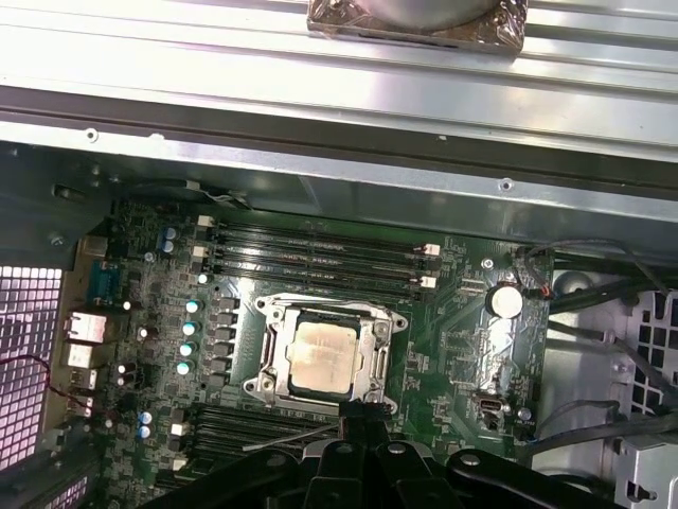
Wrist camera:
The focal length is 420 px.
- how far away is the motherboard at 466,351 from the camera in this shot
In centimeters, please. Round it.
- About 28 cm.
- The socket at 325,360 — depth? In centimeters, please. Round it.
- About 28 cm.
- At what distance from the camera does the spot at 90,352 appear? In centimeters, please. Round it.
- About 26 cm.
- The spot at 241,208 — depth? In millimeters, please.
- About 292 mm.
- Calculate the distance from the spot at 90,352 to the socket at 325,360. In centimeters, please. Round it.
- About 15 cm.
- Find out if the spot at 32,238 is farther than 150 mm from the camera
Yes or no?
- Yes.
